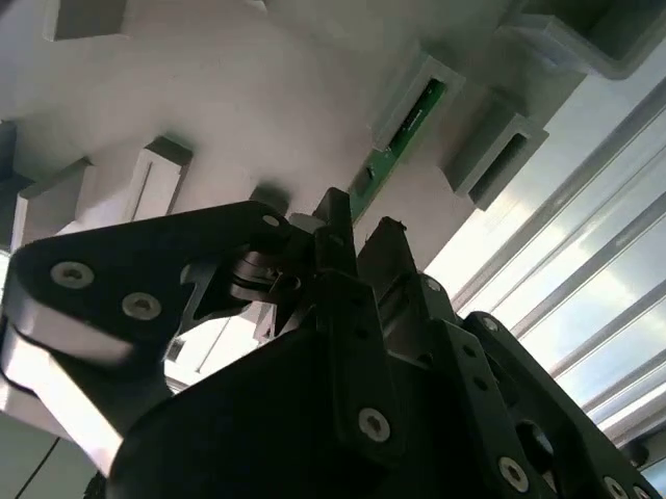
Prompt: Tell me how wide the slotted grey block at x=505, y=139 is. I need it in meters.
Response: 0.033 m

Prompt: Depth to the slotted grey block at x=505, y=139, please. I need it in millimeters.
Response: 146 mm

